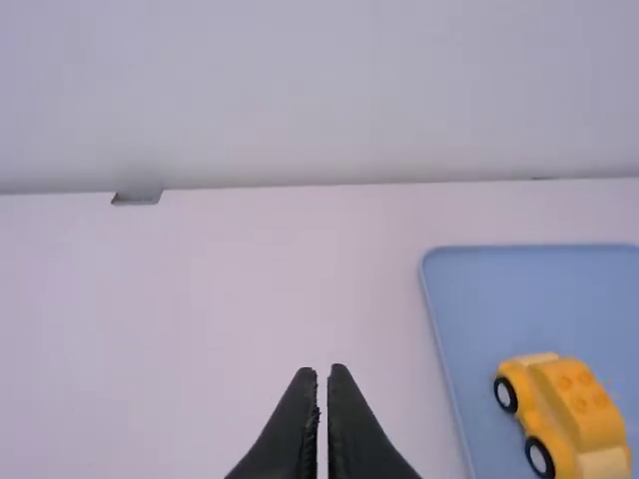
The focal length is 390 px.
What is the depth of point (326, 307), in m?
0.401
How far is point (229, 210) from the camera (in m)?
0.515
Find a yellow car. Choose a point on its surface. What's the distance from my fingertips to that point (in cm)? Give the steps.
Where the fingertips would meet: at (323, 387), depth ≈ 9.5 cm
Yellow car: at (581, 404), depth ≈ 26.2 cm
Forward = object depth - fingertip depth = 26.2 - 9.5 = 16.7 cm
Right of the fingertips ≈ 17.5 cm
Down from the fingertips ≈ 7.4 cm
Total distance = √(forward² + right² + down²) = √(16.7² + 17.5² + 7.4²) = 25.3 cm
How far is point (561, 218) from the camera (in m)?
0.493
